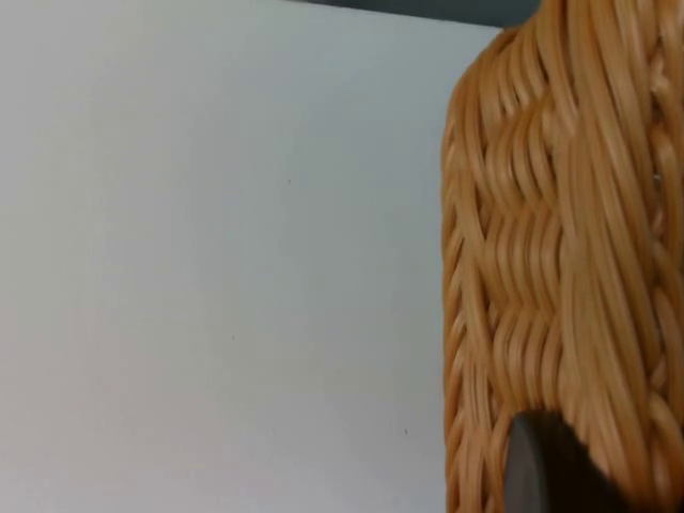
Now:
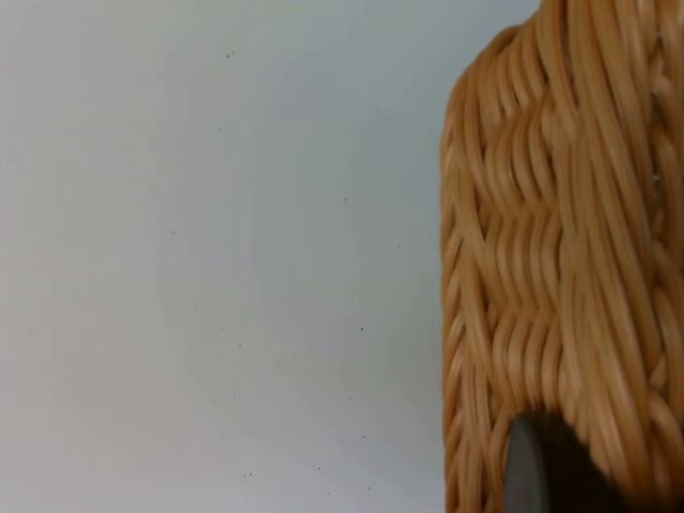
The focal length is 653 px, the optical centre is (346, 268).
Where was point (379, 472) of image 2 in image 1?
out of view
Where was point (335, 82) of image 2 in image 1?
[382, 189]
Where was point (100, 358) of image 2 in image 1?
[158, 449]
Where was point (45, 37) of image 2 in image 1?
[127, 152]
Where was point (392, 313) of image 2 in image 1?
[434, 410]
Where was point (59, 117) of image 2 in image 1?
[135, 223]
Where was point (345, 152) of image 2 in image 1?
[391, 253]
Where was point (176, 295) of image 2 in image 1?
[230, 389]
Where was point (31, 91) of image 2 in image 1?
[112, 200]
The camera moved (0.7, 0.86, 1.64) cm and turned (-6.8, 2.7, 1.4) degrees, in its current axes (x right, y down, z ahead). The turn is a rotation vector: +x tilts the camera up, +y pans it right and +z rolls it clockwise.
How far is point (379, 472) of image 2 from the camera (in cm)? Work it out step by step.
Match in image 1: out of view, so can't triangulate
Depth ≈ 31.3 cm
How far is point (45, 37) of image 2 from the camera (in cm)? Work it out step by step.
Match in image 1: (127, 152)
Lens distortion: small
Corrected for the turn = (127, 152) rotated by (6.8, -2.7, -1.4) degrees = (81, 73)
Shift in x = 81 - 45 = 36 px
Pixels from centre = 81 - 346 = -265 px
Depth = (focal length * move right - pixels from centre * move ahead) / shift = (653 * 0.7 - (-265) * 1.64) / 36 = (457.1 - (-434.6)) / 36 = 891.7 / 36 = 24.8 cm
